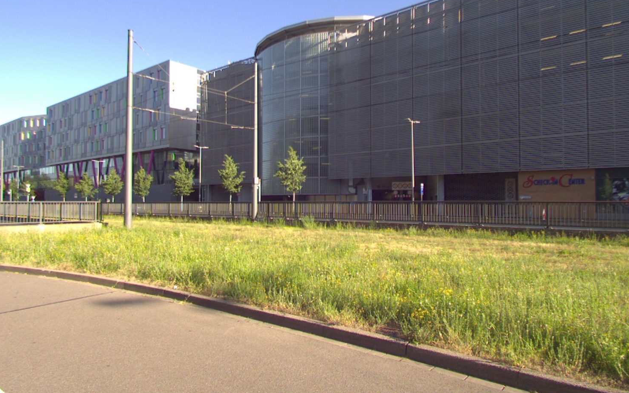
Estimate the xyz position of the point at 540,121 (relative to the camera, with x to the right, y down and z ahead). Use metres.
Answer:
(20.89, -6.79, 40.97)

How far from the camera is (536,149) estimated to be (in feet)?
134

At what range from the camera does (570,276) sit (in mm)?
8211

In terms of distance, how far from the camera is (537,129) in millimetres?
41248

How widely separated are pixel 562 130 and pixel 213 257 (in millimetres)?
39935

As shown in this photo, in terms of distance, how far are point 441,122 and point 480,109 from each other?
4.60 metres

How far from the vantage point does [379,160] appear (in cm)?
5082

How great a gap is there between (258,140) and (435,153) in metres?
27.6

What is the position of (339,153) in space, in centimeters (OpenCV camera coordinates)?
(319, -549, 5586)

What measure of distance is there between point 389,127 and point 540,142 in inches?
613

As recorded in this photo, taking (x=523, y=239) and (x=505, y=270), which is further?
(x=523, y=239)

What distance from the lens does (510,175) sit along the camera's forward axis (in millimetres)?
46271

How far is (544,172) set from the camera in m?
41.0

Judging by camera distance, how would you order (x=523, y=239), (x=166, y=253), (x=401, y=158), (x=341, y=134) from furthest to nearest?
1. (x=341, y=134)
2. (x=401, y=158)
3. (x=523, y=239)
4. (x=166, y=253)

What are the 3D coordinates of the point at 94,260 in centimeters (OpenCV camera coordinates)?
(-474, 134, 890)

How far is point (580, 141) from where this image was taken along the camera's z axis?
38.8 m

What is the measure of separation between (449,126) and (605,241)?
1264 inches

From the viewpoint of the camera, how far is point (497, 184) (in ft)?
161

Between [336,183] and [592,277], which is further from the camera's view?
[336,183]

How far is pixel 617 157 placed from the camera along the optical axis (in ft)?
122

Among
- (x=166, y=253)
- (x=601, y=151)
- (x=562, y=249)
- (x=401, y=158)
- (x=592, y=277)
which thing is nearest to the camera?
(x=592, y=277)

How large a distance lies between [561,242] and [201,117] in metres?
64.7

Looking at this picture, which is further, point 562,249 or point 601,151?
point 601,151
